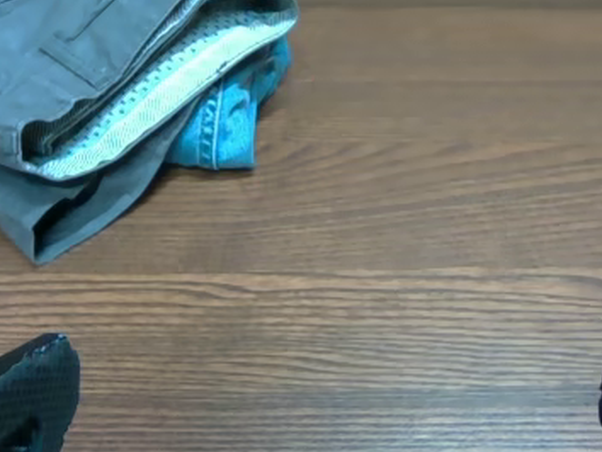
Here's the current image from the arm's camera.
1. The trousers at (x=53, y=17) sit on which side of the fingers, left or right? Reply in plain English.
The trousers at (x=53, y=17)? left.
2. Looking down from my wrist, is the blue fabric at (x=223, y=128) off to my left? Yes or no?
yes
3. In the gripper frame, where vertically is the trousers at (x=53, y=17) compared with the gripper's line of pointing in m? Reply in plain English.
Approximately 0.007m up.
4. How far in front of the end effector tip, along its axis, is the blue fabric at (x=223, y=128) in m? Reply in plain English.
About 0.270m, forward only.
5. I need the approach-axis distance from the fingertips to the trousers at (x=53, y=17). I need it in m. Reply in plain English.
Estimated 0.283m.
